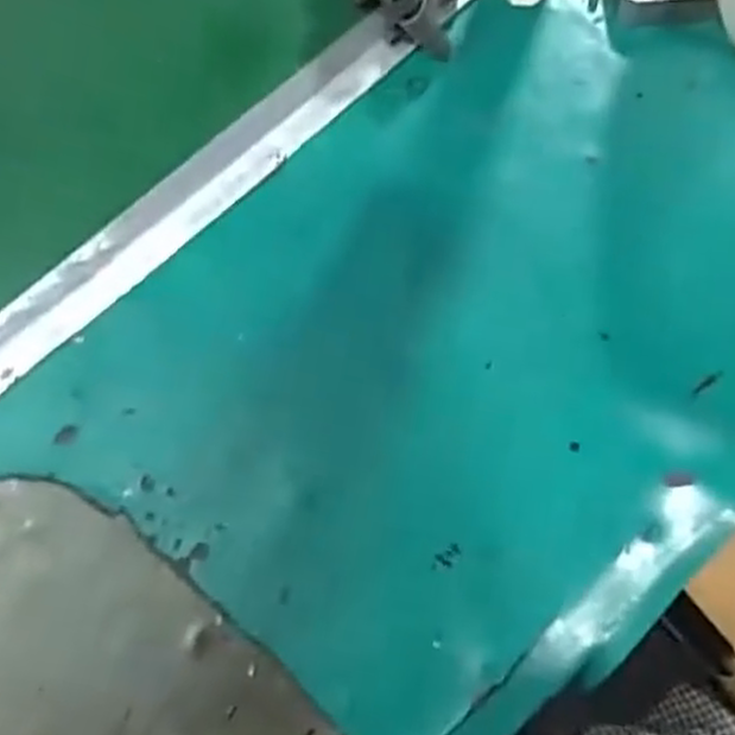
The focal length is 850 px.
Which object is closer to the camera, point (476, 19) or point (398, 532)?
point (398, 532)

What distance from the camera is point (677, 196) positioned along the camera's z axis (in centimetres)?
43.2

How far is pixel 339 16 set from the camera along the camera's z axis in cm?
49.7

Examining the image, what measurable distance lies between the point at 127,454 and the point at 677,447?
10.58 inches

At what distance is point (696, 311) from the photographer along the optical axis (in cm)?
41.8

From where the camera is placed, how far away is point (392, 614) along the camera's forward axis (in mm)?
406

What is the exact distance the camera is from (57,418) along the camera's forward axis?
0.445m

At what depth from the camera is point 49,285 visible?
466 mm

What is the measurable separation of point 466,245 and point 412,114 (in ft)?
0.280

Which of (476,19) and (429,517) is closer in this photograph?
(429,517)

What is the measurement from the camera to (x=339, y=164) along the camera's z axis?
1.494 feet

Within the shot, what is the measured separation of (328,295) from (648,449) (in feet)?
0.581

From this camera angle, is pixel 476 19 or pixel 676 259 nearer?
pixel 676 259

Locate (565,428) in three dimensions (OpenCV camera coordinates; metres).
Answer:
(0.098, 0.029, 0.415)

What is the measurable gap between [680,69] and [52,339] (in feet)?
1.218

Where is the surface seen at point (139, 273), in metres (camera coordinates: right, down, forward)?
(-0.119, -0.051, 0.461)

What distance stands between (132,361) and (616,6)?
333mm

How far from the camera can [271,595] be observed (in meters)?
0.414

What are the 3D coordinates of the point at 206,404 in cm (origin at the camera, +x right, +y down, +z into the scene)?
(-7.9, 1.7, 43.9)

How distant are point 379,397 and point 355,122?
0.156 m

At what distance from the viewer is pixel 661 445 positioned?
1.329 feet
